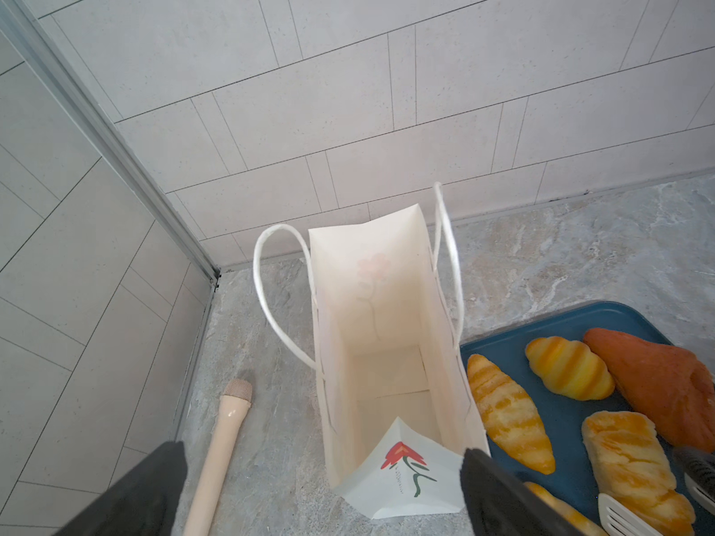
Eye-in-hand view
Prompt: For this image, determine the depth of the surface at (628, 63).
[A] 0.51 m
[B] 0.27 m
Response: [A]

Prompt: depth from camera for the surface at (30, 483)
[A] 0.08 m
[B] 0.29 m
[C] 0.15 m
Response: [B]

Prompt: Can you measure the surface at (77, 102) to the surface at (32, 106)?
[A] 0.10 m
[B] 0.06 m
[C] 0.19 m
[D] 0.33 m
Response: [B]

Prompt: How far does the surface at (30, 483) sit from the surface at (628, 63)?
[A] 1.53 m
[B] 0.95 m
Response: [B]

